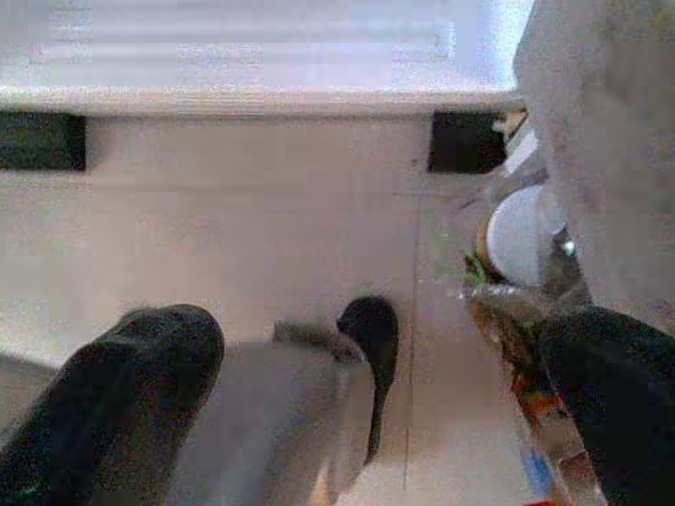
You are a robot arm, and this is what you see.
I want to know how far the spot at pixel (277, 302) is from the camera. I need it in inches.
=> Approximately 24.7in
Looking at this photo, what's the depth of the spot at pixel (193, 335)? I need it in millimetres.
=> Approximately 92mm
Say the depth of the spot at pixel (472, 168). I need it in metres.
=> Approximately 0.595m
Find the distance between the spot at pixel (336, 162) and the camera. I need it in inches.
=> Approximately 24.3in
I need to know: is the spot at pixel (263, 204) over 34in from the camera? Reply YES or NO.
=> NO
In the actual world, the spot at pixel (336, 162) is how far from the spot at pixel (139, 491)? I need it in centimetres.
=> Approximately 56.3cm
